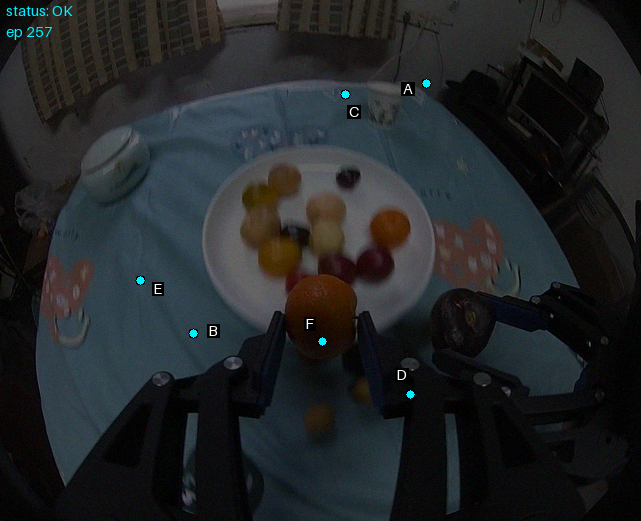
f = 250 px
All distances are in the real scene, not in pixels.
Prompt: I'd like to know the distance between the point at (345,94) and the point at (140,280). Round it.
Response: 21 inches

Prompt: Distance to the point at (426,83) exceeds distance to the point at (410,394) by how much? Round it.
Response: 35 inches

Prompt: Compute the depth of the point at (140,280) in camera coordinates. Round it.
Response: 9 inches

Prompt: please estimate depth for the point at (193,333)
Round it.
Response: 8 inches

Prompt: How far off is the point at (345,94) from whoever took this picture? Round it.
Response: 19 inches

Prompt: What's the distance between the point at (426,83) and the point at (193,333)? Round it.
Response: 55 inches

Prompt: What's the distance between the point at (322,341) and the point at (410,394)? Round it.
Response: 2 inches

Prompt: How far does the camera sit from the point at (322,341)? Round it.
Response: 4 inches

